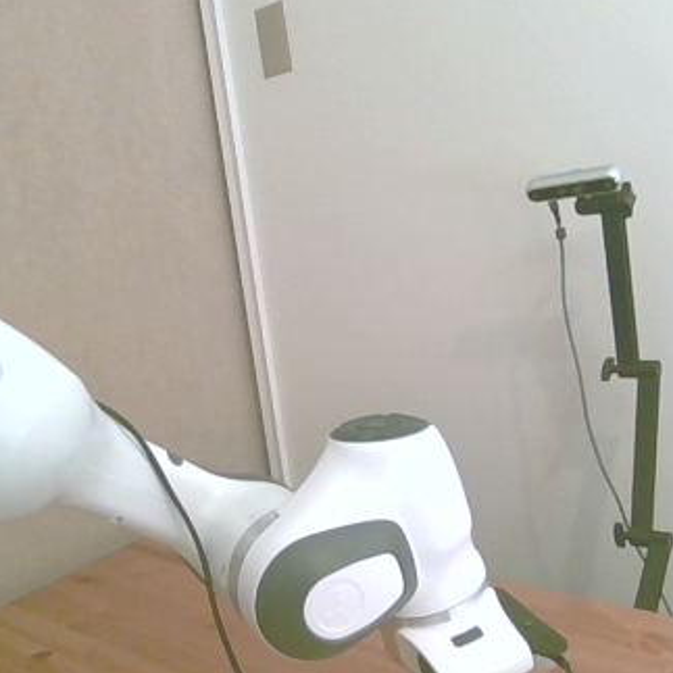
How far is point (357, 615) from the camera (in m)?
0.509
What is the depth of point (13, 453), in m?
0.411
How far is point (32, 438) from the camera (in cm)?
41.5
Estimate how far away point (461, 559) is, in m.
0.556
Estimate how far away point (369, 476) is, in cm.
52.4
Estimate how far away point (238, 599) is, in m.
0.529
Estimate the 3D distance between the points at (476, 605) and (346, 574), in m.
0.114
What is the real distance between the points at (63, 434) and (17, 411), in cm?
3.1
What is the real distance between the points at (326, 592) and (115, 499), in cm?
16.1
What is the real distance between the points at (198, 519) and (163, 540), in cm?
2.9
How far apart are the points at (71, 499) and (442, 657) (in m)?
0.262
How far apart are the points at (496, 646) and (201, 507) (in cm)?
22.6
